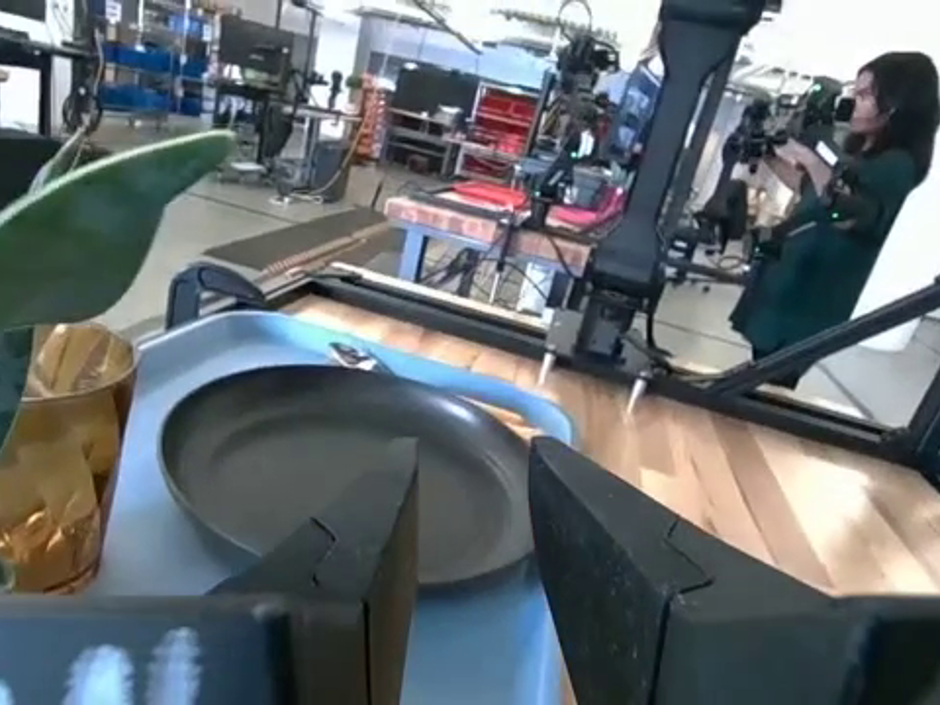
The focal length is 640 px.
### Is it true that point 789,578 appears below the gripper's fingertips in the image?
Yes.

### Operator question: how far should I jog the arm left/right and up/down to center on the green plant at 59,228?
Move 0.048 metres to the left and 0.046 metres up.

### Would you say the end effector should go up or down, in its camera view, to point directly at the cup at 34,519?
In the picture, down.

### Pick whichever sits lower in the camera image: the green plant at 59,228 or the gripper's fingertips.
In the camera image, the gripper's fingertips appear lower than the green plant at 59,228.

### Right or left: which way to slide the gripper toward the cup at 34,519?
I'm going with left.

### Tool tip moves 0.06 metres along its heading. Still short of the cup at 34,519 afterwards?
Yes.

